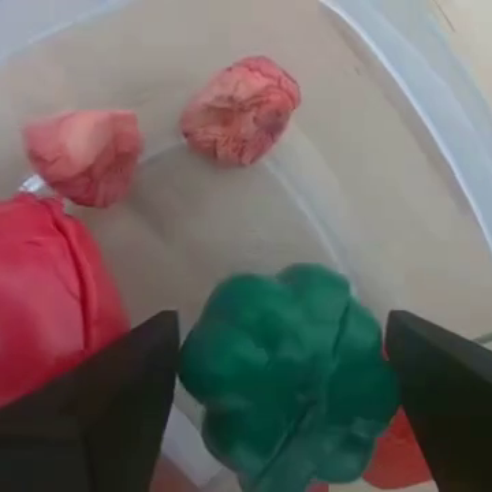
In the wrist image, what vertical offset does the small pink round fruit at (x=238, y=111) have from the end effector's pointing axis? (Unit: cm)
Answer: up: 4.9
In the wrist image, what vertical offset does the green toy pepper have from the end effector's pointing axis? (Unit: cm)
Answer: down: 0.6
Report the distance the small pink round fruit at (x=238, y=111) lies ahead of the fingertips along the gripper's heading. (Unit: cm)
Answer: 1.5
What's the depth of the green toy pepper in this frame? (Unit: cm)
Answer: 10.1
